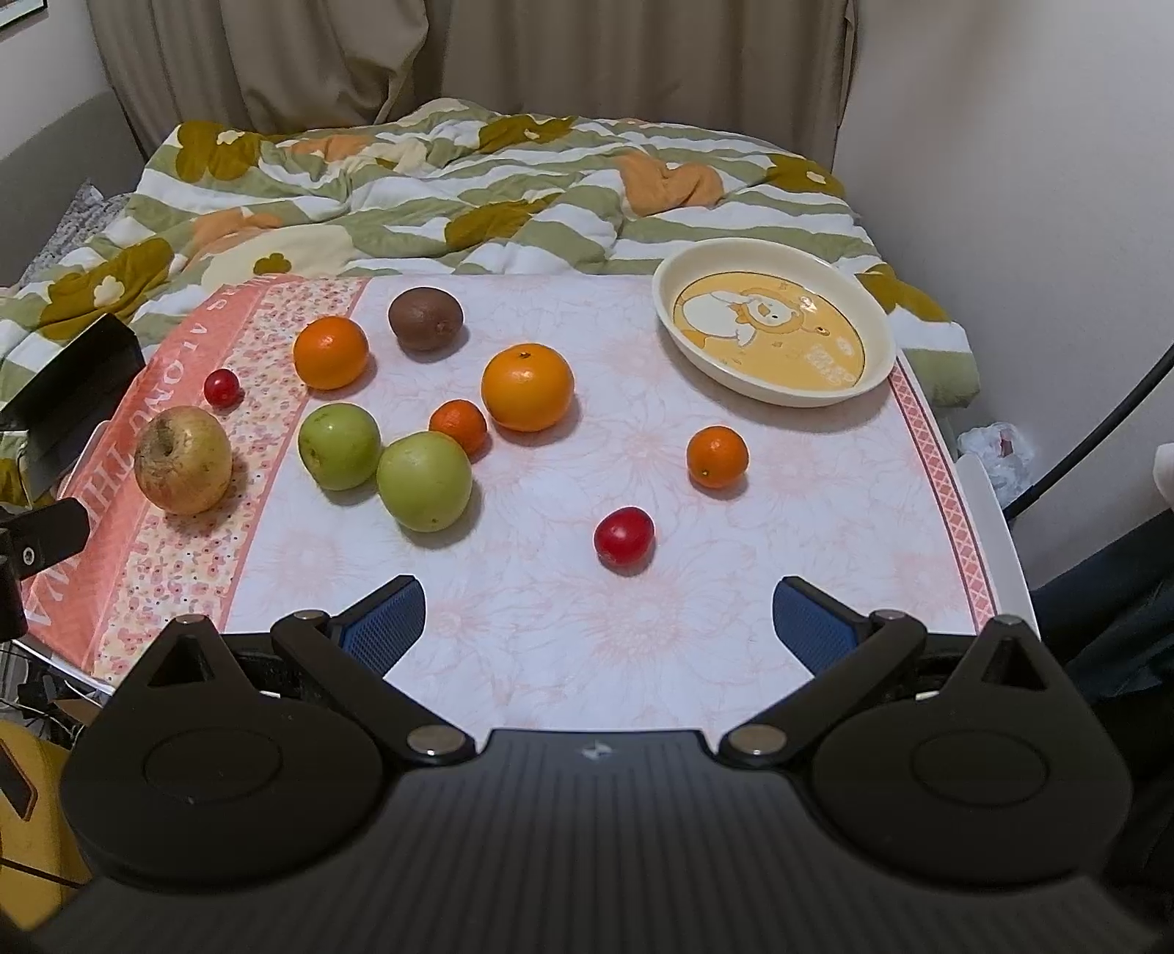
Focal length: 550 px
If this photo were rotated 90 degrees counterclockwise, would the kiwi be below or above the red cherry at pixel [625, 534]? below
Approaching the red cherry at pixel [625, 534] to sweep it apart from the kiwi: come at it from the left or right, in camera terms? left
